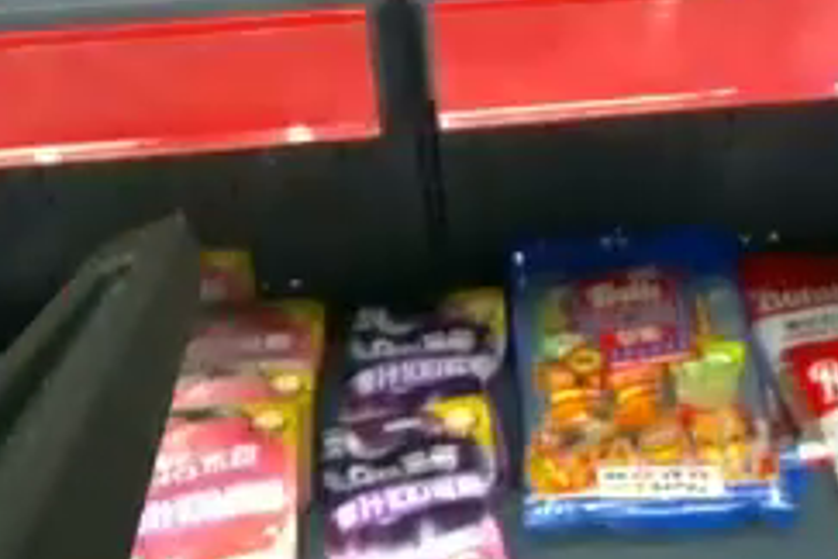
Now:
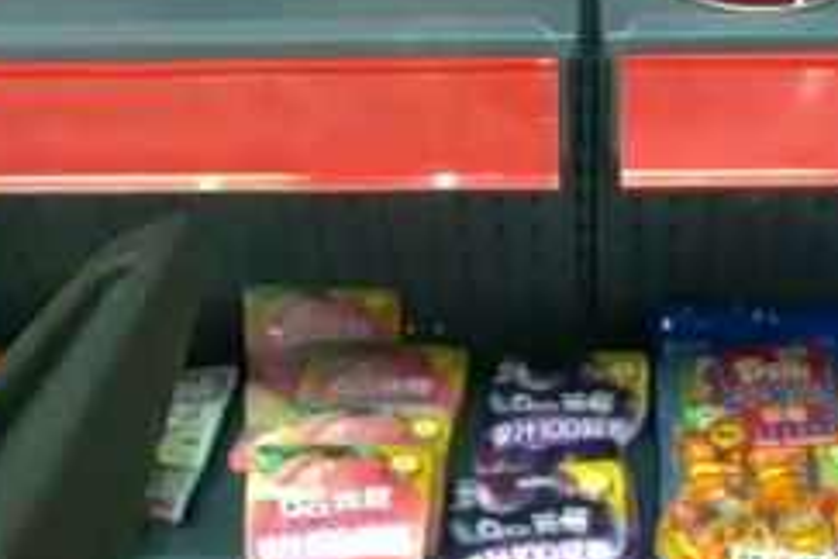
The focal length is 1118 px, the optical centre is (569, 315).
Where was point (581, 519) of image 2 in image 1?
[450, 456]
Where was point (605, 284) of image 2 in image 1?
[454, 221]
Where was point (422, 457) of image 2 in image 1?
[287, 411]
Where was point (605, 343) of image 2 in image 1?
[459, 280]
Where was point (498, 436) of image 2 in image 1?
[361, 383]
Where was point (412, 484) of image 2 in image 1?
[278, 439]
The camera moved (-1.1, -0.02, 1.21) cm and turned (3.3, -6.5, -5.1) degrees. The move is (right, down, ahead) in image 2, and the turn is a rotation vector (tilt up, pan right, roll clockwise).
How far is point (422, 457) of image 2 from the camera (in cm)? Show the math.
Match in image 1: (287, 411)
Lens distortion: small
With the camera's turn undone = (287, 411) rotated by (-3.3, 6.5, 5.1) degrees = (407, 454)
Shift in x = 407 - 422 = -15 px
Pixels from centre = 407 - 569 = -162 px
Depth = (focal length · move right - pixels from centre · move ahead) / shift = (1118 · (-1.1) - (-162) · 1.21) / (-15) = (-1229.8 - (-196.02)) / (-15) = -1033.78 / (-15) = 68.9 cm
